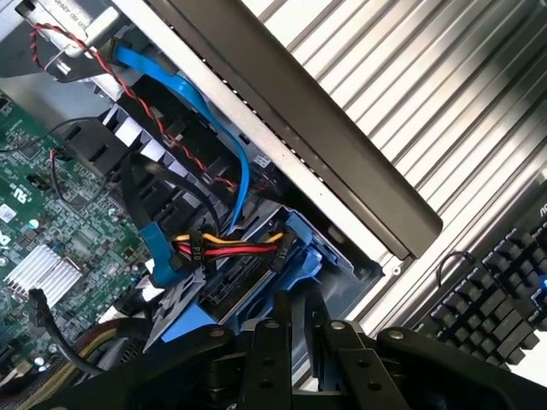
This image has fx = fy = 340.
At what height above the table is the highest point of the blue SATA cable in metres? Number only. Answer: 0.173
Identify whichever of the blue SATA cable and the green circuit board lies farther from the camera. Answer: green circuit board
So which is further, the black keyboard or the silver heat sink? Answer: black keyboard
